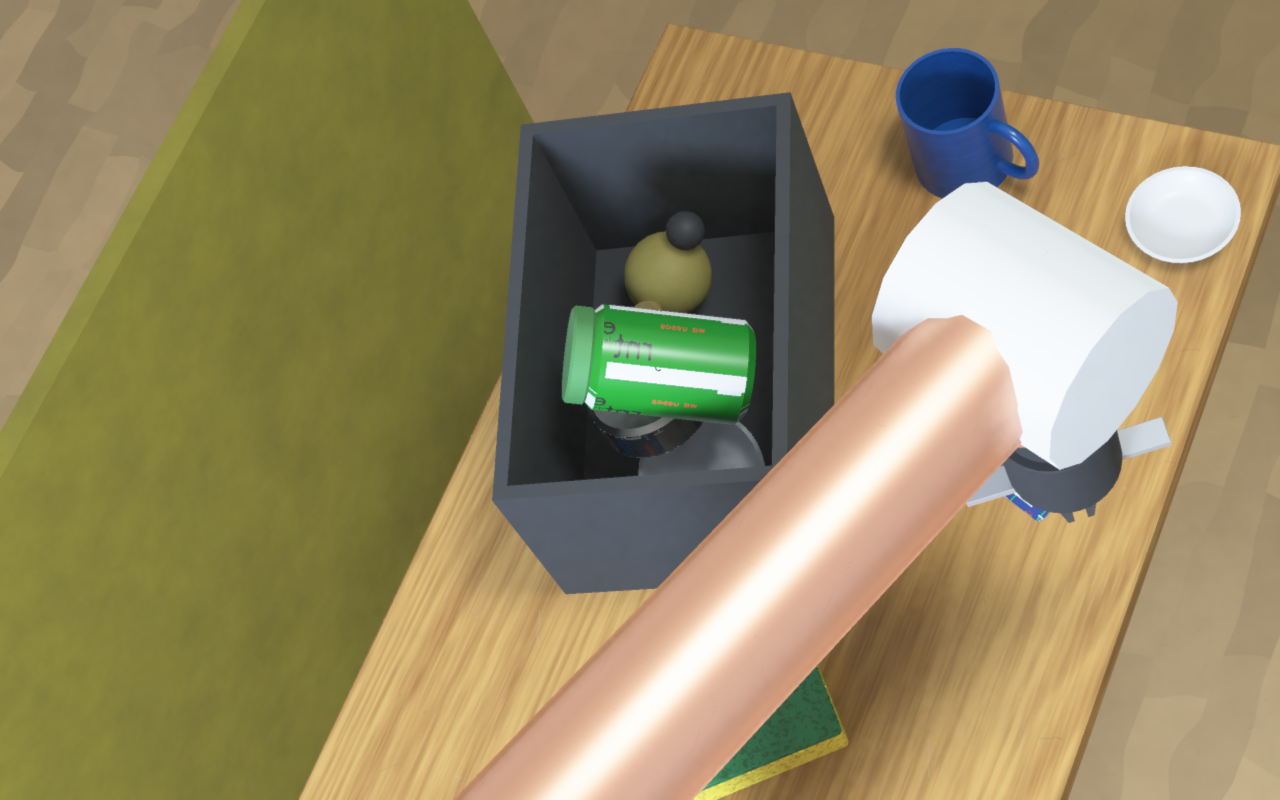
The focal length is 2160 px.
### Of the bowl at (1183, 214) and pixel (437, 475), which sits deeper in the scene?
The more distant is pixel (437, 475).

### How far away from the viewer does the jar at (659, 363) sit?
Approximately 145 cm.

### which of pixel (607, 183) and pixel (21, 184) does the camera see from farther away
It's pixel (21, 184).

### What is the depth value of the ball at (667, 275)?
Estimated at 161 cm.

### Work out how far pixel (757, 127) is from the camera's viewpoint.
Roughly 155 cm.

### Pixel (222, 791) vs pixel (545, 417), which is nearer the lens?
Pixel (545, 417), it seems.

